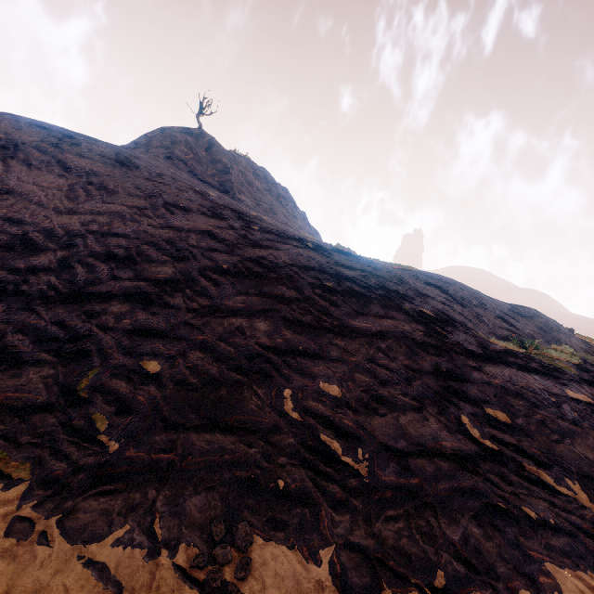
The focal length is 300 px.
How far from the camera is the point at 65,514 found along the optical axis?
276cm

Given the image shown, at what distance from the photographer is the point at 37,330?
530 cm

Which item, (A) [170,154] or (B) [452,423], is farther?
(A) [170,154]

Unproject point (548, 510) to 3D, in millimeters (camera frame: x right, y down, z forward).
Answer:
(3122, 2639, 3680)

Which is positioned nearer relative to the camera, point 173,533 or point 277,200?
point 173,533

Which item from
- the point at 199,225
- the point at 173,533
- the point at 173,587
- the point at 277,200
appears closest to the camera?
the point at 173,587

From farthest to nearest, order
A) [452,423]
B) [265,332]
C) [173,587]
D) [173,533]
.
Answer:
[265,332] → [452,423] → [173,533] → [173,587]

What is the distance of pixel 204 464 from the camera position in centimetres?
347

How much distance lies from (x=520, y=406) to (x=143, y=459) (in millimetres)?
6341

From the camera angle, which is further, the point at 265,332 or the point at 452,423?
the point at 265,332

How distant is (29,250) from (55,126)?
12.9m

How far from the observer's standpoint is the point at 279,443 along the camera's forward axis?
3.92 m

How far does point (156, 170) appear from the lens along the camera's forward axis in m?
15.4

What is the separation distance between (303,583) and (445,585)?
1295 millimetres

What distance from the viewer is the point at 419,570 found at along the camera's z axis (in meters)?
2.77

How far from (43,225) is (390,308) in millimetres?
10434

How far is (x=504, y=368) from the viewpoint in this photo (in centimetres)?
666

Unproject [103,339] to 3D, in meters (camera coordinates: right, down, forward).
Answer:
(-3.46, 0.76, 5.32)

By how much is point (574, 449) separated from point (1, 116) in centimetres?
2326

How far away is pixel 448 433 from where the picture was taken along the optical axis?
182 inches

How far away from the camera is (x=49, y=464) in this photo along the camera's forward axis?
3.23 meters

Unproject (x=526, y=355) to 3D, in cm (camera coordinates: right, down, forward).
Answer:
(602, 154, 778)

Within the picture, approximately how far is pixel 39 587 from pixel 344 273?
868cm
